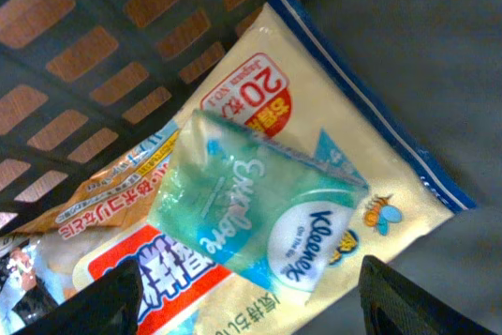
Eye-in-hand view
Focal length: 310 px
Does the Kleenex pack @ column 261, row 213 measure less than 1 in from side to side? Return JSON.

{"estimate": false}

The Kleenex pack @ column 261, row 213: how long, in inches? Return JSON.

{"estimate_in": 2.8}

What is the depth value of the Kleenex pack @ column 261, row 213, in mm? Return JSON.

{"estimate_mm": 111}

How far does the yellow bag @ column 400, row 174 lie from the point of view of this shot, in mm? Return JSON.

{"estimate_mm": 138}

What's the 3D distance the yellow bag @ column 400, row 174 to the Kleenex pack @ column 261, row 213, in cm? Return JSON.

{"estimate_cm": 7.1}

